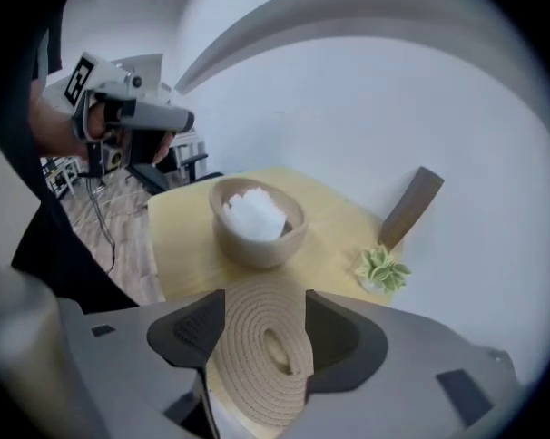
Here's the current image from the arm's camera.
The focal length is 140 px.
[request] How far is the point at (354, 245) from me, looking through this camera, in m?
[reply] 0.318 m.
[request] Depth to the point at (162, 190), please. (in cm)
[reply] 52.6 cm.
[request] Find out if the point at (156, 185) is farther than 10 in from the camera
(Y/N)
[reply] Y.
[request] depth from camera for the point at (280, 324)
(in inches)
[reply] 6.8 in.
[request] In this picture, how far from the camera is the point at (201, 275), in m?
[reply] 0.209 m.
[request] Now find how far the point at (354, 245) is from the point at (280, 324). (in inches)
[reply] 10.1 in.
